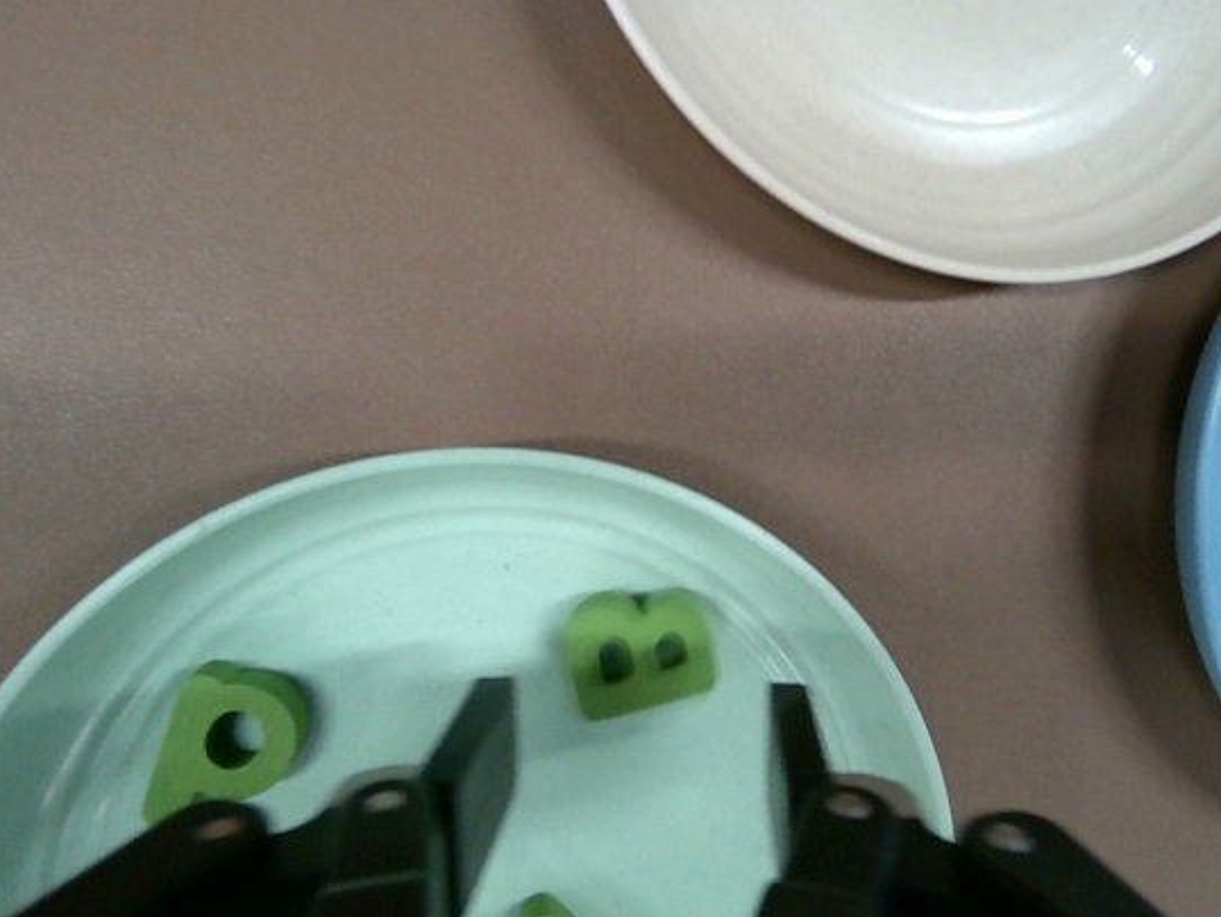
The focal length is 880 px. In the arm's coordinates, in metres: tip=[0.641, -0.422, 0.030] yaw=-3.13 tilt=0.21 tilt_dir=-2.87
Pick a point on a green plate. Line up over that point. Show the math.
Green plate: at (393, 579)
Going straight down, the gripper lands at: (626, 715)
Gap right in the image ≈ -0.047 m
Gap up in the image ≈ 0.031 m
Image right, in the arm's axes = (cos(yaw), sin(yaw)) = (cos(-3.13), sin(-3.13)) = (-1.000, -0.012)
Image up, in the arm's axes = (-sin(yaw), cos(yaw)) = (0.012, -1.000)
Move = gap right × image right + gap up × image up = -0.047 × (-1.000, -0.012) + 0.031 × (0.012, -1.000) = (0.047, -0.030) m
Target = tip + move = (0.641, -0.422) + (0.047, -0.030) = (0.688, -0.452) m
Distance to move = √(0.047² + (-0.030)²) = 0.056 m
Already lined up (within 0.02 m)? 0.056 ≥ 0.02, so no
